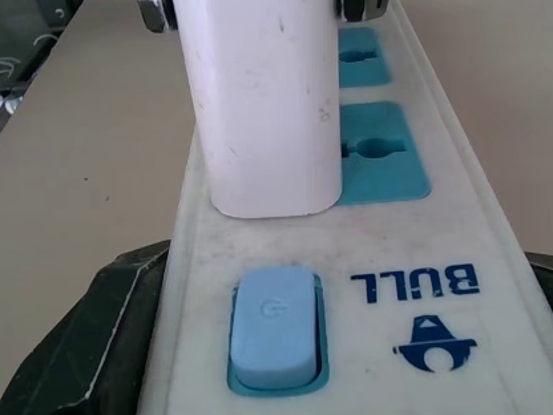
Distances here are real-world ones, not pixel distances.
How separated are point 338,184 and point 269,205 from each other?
12 mm

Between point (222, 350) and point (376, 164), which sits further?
point (376, 164)

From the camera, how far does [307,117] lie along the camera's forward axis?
0.251 feet

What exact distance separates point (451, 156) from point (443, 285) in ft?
0.10

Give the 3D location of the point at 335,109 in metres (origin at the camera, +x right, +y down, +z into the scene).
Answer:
(0.009, -0.015, 0.079)

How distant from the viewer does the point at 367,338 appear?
0.226 feet

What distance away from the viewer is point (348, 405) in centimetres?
6.2

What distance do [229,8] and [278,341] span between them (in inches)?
1.68

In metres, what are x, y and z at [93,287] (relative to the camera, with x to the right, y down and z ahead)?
(-0.027, 0.012, 0.077)

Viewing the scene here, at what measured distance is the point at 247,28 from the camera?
0.226 ft

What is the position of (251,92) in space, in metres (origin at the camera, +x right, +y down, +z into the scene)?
(-0.003, -0.016, 0.074)

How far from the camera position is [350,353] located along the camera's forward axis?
68mm

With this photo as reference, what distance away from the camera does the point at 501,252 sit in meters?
0.08

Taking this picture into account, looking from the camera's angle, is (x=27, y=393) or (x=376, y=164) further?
(x=376, y=164)

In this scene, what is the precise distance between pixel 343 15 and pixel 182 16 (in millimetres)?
22

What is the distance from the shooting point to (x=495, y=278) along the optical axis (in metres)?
0.07

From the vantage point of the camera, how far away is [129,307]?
0.237ft

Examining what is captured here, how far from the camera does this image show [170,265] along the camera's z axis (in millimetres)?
82

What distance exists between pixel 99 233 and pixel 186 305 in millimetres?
84

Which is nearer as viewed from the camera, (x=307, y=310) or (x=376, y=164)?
(x=307, y=310)
